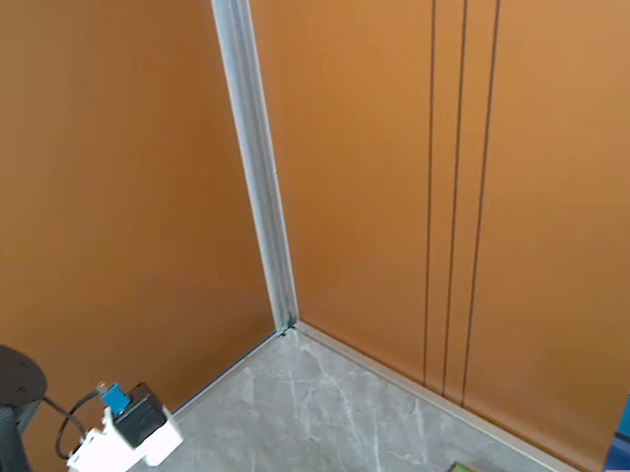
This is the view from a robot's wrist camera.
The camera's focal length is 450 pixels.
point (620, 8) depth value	0.461 meters
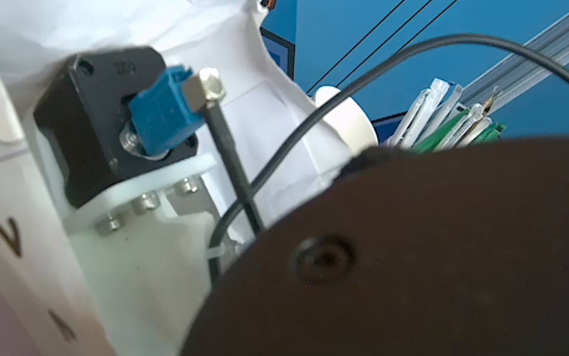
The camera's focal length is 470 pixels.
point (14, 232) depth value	0.086 meters
